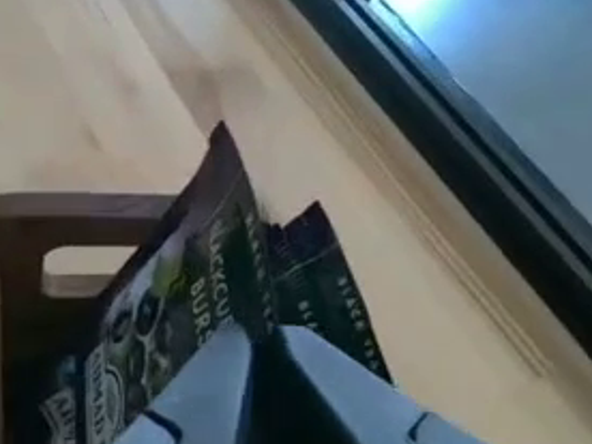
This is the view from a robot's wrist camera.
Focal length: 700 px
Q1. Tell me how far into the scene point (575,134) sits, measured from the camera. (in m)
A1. 2.017 meters

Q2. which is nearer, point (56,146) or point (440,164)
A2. Point (56,146)

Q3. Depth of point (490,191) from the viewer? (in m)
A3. 0.302 meters

